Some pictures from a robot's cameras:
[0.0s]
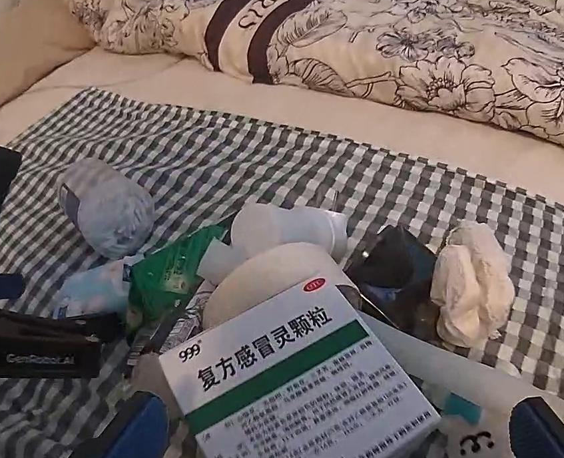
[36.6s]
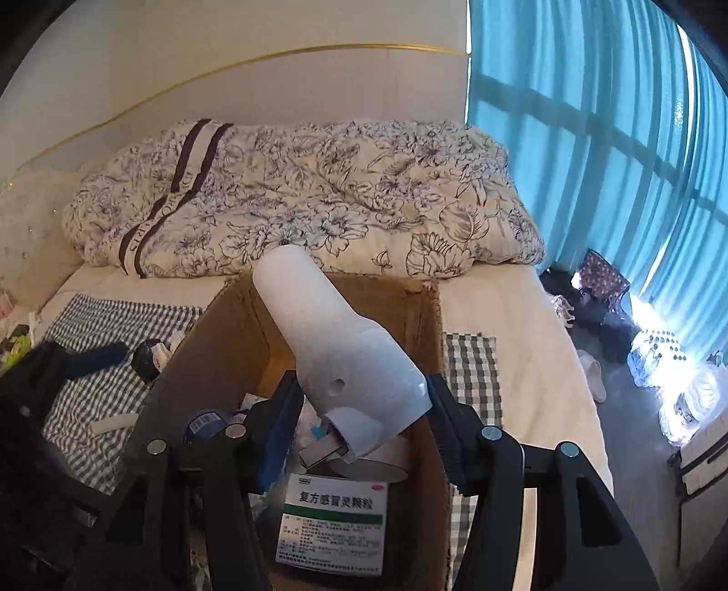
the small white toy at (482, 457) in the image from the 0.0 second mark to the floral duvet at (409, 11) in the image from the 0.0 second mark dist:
0.55 m.
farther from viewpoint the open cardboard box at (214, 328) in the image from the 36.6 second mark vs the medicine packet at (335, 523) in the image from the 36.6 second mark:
The open cardboard box.
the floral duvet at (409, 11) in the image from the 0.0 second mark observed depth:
0.51 m.
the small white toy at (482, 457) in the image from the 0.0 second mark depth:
0.15 m.
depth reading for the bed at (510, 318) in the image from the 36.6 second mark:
0.43 m.
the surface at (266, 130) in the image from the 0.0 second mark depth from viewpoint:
0.42 m.
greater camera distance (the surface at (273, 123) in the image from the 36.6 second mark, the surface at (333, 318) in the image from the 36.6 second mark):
The surface at (273, 123) in the image from the 36.6 second mark.
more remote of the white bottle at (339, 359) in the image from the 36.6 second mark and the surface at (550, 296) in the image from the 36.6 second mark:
The surface at (550, 296) in the image from the 36.6 second mark.
